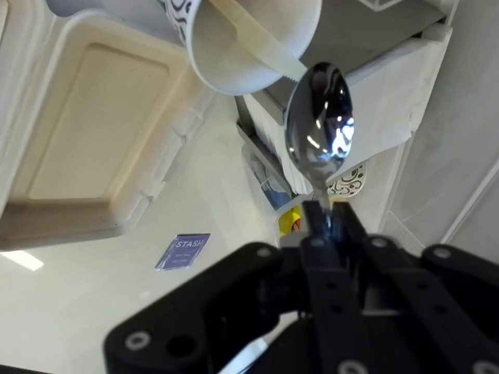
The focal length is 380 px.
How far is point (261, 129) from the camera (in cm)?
41.2
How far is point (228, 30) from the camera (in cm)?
25.9
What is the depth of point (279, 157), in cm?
39.4
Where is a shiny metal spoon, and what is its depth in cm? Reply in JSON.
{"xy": [318, 122], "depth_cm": 17.9}
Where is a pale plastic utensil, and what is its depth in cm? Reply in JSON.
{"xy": [267, 50], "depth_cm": 24.8}
